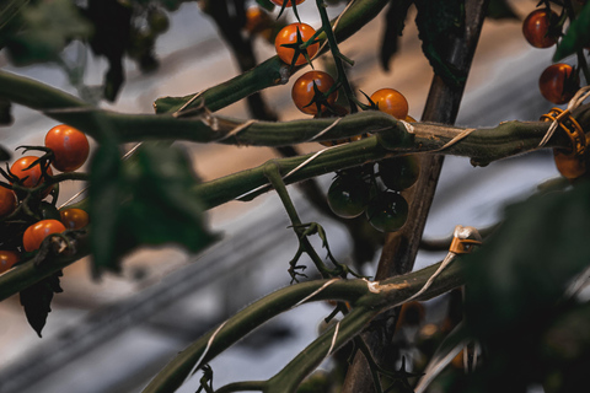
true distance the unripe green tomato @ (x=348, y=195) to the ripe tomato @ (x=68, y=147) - 17.4 cm
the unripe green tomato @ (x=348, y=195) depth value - 58.8 cm
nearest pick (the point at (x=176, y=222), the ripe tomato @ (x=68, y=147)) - the point at (x=176, y=222)
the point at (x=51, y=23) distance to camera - 38.7 cm
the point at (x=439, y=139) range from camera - 53.4 cm
